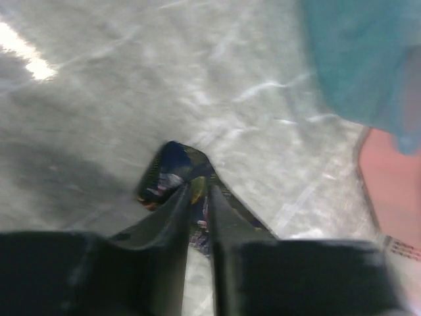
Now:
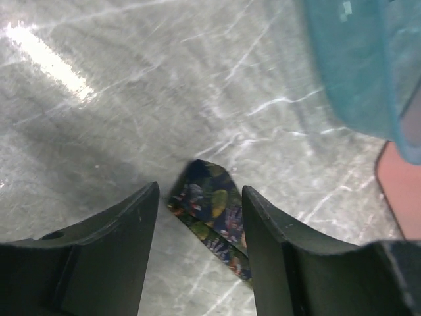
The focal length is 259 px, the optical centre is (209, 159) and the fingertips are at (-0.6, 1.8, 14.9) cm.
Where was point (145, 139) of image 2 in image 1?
[116, 131]
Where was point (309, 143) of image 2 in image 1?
[297, 132]
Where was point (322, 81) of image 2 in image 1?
[313, 63]
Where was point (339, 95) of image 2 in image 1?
[329, 80]
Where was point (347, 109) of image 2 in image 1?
[335, 95]
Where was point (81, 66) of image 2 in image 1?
[23, 34]
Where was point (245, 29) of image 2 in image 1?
[234, 0]
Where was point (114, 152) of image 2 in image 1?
[74, 149]
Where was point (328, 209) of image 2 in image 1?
[311, 199]
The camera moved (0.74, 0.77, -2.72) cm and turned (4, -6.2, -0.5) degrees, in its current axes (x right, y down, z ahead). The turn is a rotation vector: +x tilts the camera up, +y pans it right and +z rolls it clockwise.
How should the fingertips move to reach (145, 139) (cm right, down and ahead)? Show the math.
Same point in image 1: (116, 131)
Lens distortion: small
Corrected for the turn = (116, 131) rotated by (-4, 6.2, 0.5) degrees = (147, 149)
Parallax in y = 149 - 139 = 10 px
Pixels from centre = 149 - 159 = -10 px
Depth = (focal length * move down - pixels from centre * move ahead) / parallax = (259 * 0.77 - (-10) * (-2.72)) / 10 = (199.43 - 27.2) / 10 = 172.23 / 10 = 17.2 cm
Right of the camera = (x - centre x) * depth / focal length = (145 - 209) * 17.2 / 259 = -4.3 cm
Down from the camera = (y - centre y) * depth / focal length = (139 - 159) * 17.2 / 259 = -1.3 cm
Offset = (right, down, depth) - fingertips = (-4.3, -1.3, 17.2) - (-0.6, 1.8, 14.9) = (-3.7, -3.1, 2.3) cm
If I closed now, would that point be between the fingertips? no
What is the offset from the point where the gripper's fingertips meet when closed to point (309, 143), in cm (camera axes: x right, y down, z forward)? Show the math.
Same point in image 1: (297, 132)
Lens distortion: small
Corrected for the turn = (297, 132) rotated by (-4, 6.2, 0.5) degrees = (329, 150)
Parallax in x = 329 - 309 = 20 px
Pixels from centre = 329 - 209 = 120 px
Depth = (focal length * move right - pixels from centre * move ahead) / parallax = (259 * 0.74 - 120 * (-2.72)) / 20 = (191.66 - (-326.4)) / 20 = 518.06 / 20 = 25.9 cm
Right of the camera = (x - centre x) * depth / focal length = (309 - 209) * 25.9 / 259 = 10.0 cm
Down from the camera = (y - centre y) * depth / focal length = (143 - 159) * 25.9 / 259 = -1.6 cm
Offset = (right, down, depth) - fingertips = (10.0, -1.6, 25.9) - (-0.6, 1.8, 14.9) = (10.6, -3.4, 11.0) cm
If I closed now, would that point be between the fingertips? no
